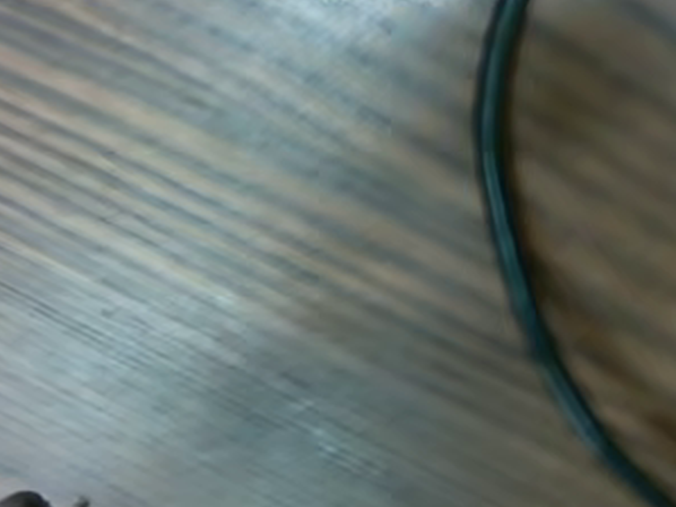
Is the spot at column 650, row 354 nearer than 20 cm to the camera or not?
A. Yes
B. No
A. Yes
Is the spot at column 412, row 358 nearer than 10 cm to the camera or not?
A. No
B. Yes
A. No
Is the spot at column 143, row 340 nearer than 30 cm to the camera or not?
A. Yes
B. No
A. Yes
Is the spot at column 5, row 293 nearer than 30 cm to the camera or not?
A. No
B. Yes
B. Yes
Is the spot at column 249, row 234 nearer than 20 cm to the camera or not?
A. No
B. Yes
B. Yes
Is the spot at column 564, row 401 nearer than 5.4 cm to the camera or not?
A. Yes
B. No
B. No
